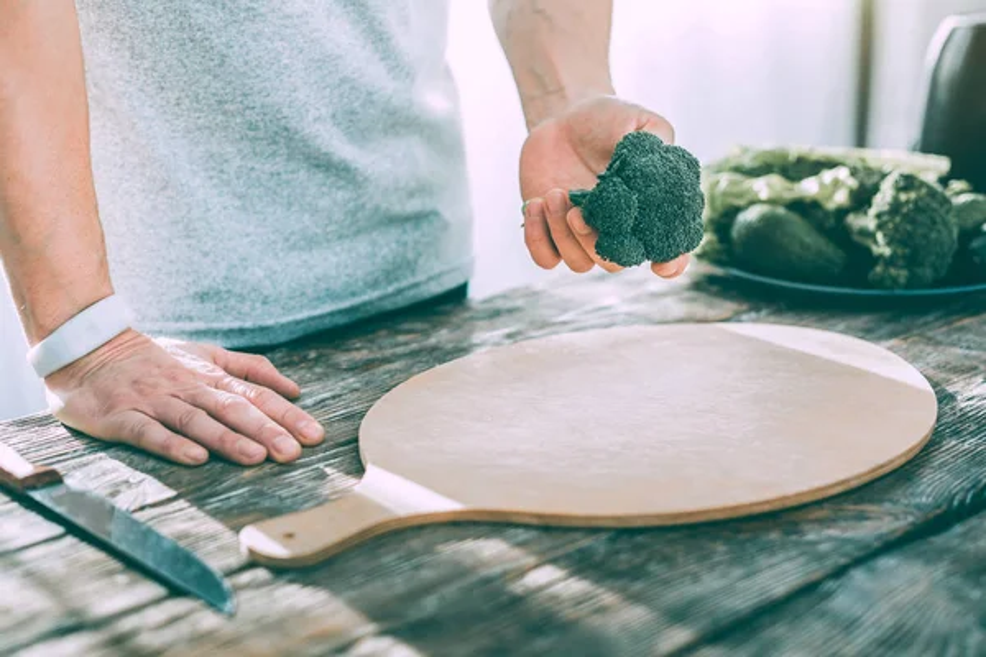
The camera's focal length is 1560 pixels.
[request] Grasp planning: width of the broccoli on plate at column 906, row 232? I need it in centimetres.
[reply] approx. 8.9 cm
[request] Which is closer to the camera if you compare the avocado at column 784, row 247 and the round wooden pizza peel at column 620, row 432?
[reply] the round wooden pizza peel
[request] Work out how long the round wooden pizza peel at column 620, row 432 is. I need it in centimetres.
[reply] approx. 44.0 cm
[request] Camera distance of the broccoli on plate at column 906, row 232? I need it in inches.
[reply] approx. 47.6 in
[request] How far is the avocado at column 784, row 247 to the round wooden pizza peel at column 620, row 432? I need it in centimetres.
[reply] approx. 35.5 cm
